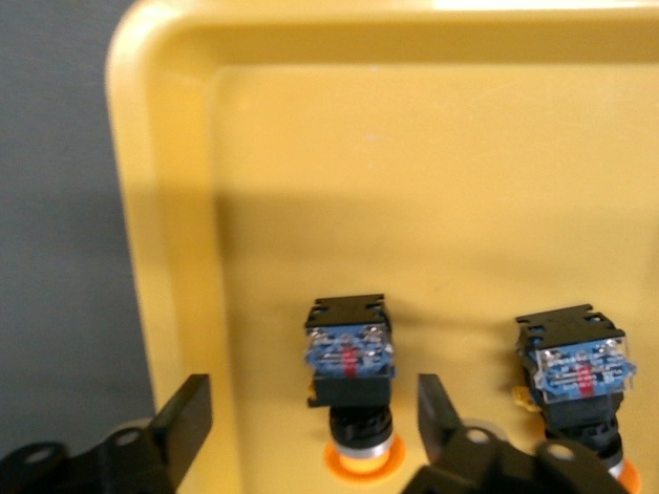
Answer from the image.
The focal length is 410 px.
Of the two, pixel column 148, row 441 and pixel column 407, row 335, the one nearest the camera is pixel column 148, row 441.
From the lens, pixel column 446, row 67 is about 15.6 cm away.
Of the two, pixel column 617, row 392 and pixel column 87, row 114, the farther is pixel column 87, row 114.
Pixel column 232, row 292 has a depth from the camera of 19.4 cm.
The vector from pixel column 407, row 335 to pixel column 489, row 421 has a length of 6.3 cm.
